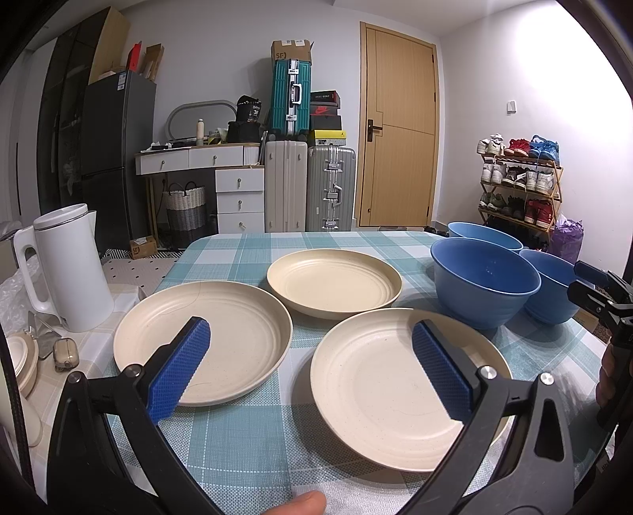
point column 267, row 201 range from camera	202.8 centimetres
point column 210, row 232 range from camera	217.4 centimetres
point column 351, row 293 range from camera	41.6 centimetres
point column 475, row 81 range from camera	182.4 centimetres
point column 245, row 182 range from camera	193.9 centimetres
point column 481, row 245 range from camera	38.8 centimetres
